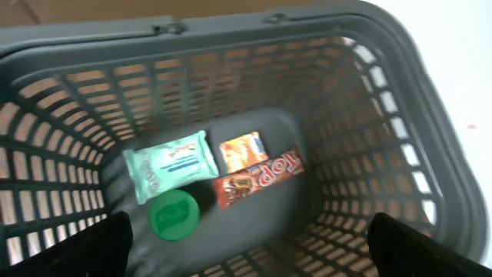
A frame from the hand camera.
Where does the green lid at <174, 211> sit laterally compared with the fingertips?
Left: 9.6cm
Where along the depth axis is the brown-orange snack bar at <272, 171>, counting from the camera?
44.9cm
What is the lateral distance, with direction, from the gripper tips to the brown-orange snack bar at <272, 171>?
Right: 4.4cm
How far does the TCP still need to travel forward to reach the level of the green lid at <174, 211>?
18.2cm
